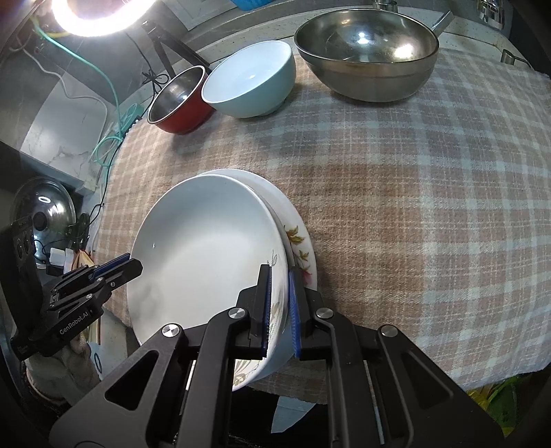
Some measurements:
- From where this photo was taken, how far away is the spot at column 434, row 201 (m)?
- 0.144 m
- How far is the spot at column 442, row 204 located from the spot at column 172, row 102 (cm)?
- 38.1 cm
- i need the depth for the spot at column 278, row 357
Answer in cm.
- 11.1 cm
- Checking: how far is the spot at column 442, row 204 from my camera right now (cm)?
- 14.0 cm
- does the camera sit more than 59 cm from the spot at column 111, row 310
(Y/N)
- N
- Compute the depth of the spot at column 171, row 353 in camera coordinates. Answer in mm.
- 53 mm
